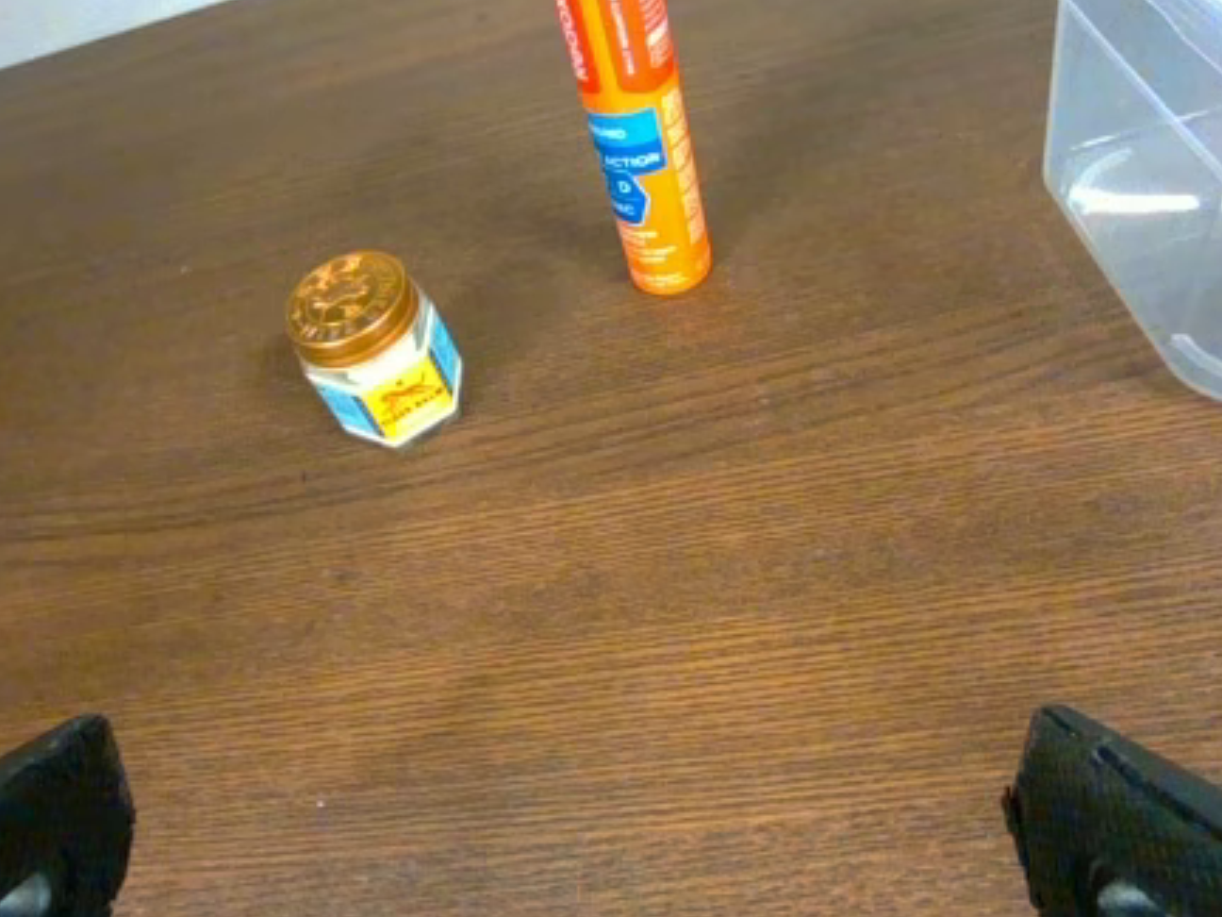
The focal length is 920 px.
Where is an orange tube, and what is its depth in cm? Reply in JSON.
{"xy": [618, 38], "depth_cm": 23.6}
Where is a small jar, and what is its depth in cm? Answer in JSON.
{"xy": [366, 326], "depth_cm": 26.1}
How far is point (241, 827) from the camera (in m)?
0.228
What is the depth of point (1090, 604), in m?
0.209
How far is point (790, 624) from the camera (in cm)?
22.5
